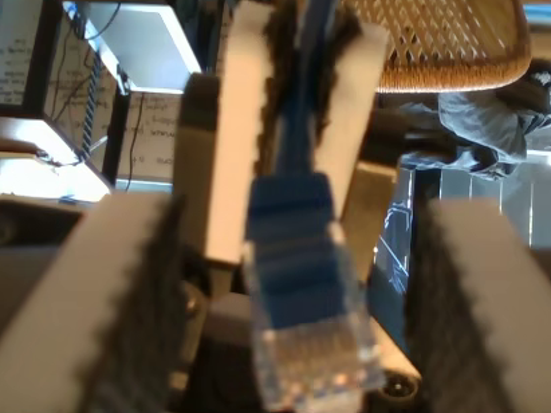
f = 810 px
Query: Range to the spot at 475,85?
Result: 1.35 m
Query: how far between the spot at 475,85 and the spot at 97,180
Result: 1.09 m
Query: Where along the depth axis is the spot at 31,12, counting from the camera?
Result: 2.50 m
